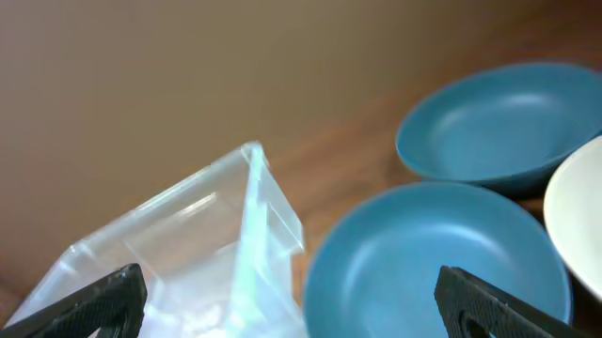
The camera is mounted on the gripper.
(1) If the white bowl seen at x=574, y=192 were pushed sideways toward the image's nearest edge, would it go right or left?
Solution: Right
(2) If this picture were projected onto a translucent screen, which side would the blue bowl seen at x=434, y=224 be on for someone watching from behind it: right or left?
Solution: Left
